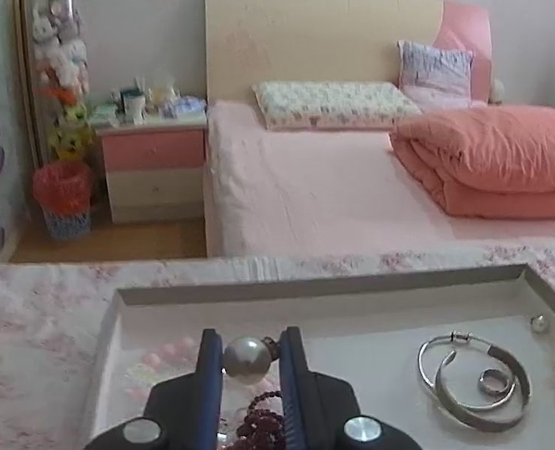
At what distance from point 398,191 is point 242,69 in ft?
3.572

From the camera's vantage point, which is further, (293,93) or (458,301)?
(293,93)

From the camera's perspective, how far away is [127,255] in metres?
1.782

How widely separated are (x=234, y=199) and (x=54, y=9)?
1.266 meters

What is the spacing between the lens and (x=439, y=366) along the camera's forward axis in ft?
0.887

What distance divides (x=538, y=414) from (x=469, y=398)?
0.051 metres

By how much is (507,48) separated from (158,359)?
2.699m

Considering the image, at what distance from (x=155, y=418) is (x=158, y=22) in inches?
85.86

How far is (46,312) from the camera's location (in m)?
0.322

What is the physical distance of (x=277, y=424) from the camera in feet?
0.741

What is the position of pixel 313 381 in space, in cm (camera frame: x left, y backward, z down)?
(-0.8, -9.2, 3.3)

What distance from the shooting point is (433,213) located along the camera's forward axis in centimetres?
120.1

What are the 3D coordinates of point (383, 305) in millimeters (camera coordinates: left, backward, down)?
(-78, -330, 59)

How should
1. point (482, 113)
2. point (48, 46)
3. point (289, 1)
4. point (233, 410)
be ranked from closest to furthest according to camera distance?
point (233, 410)
point (482, 113)
point (48, 46)
point (289, 1)

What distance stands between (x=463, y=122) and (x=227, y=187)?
2.370 ft

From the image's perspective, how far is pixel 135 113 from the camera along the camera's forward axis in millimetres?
1865

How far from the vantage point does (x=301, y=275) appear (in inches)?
15.19

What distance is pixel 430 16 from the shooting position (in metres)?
2.076

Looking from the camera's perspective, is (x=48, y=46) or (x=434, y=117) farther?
(x=48, y=46)

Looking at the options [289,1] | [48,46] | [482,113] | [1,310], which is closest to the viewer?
[1,310]

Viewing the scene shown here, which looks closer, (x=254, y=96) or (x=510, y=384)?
(x=510, y=384)

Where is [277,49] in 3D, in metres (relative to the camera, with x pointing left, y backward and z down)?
(-0.005, -2.032, -0.815)

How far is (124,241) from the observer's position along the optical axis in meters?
1.870
